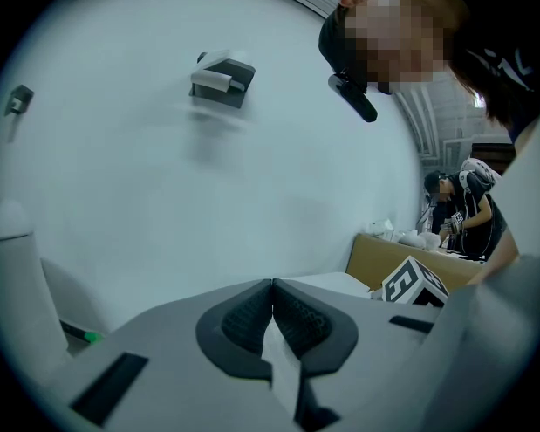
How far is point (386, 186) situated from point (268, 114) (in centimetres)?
94.9

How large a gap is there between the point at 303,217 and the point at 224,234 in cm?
29.7

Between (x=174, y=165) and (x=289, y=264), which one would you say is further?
(x=289, y=264)

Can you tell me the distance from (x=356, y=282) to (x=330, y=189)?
396mm

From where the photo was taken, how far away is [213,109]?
329 mm

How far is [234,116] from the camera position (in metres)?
0.36

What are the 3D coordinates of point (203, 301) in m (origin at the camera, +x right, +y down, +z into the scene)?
(-0.041, 0.053, 0.068)

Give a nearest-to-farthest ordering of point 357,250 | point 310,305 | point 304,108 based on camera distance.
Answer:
point 310,305 < point 304,108 < point 357,250

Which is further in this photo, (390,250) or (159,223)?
(390,250)

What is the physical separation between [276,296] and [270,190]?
37.3 centimetres

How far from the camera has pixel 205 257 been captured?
1.257 feet

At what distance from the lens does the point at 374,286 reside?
1.754 ft

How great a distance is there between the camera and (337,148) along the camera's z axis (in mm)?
533

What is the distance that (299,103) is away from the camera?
0.43 m

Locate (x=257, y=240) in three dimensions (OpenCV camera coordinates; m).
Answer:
(-0.042, 0.084, 0.446)

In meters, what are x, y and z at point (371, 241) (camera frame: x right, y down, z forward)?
(0.543, 0.136, 0.597)

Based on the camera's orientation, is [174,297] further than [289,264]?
No

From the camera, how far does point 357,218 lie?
25.88 inches

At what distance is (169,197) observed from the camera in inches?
12.73

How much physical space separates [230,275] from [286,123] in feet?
1.91

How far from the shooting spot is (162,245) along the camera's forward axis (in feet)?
1.07

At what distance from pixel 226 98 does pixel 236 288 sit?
511 millimetres

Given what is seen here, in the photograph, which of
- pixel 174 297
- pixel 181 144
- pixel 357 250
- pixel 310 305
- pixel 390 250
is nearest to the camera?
pixel 310 305
